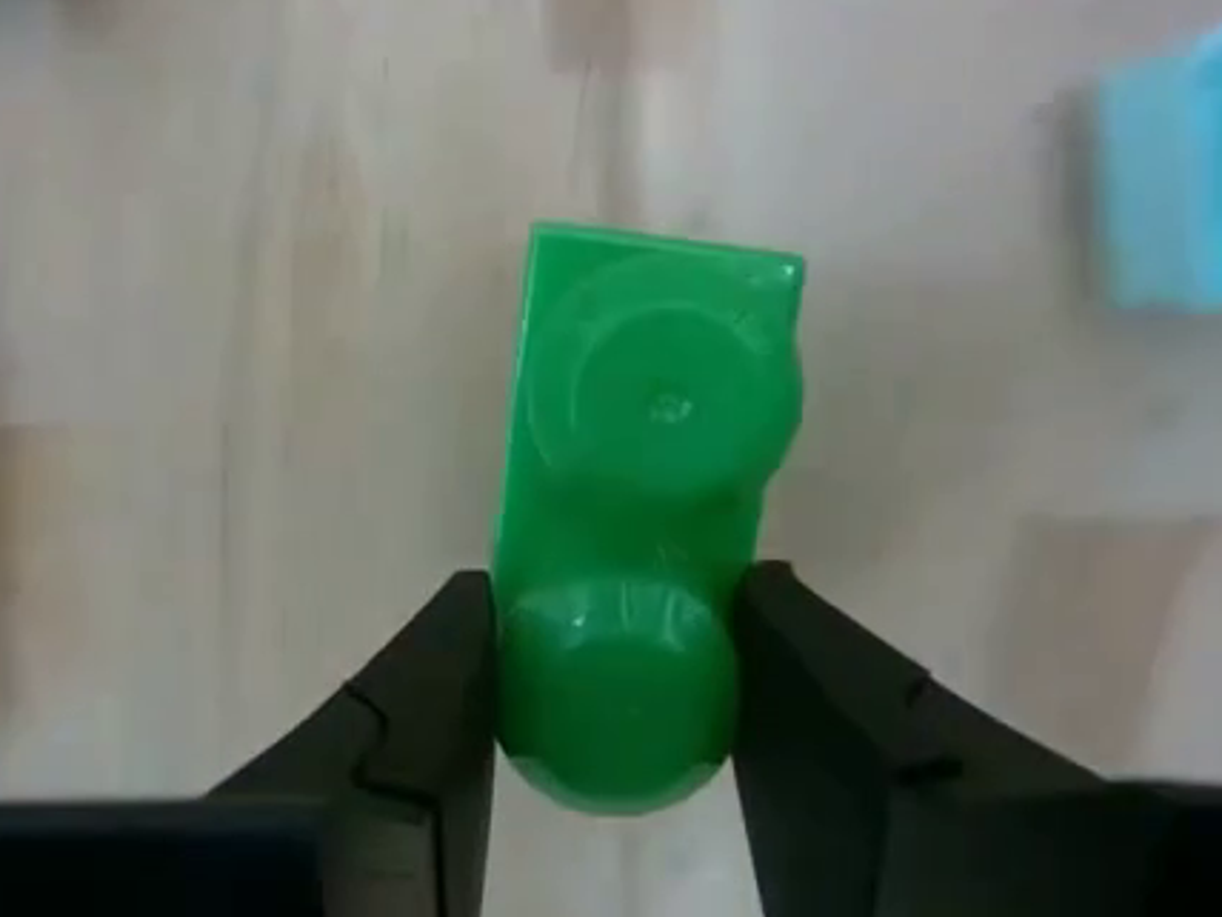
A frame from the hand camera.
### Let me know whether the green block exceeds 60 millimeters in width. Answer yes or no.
No.

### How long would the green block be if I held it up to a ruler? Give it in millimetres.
59 millimeters.

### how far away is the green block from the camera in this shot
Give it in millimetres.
91 millimeters.

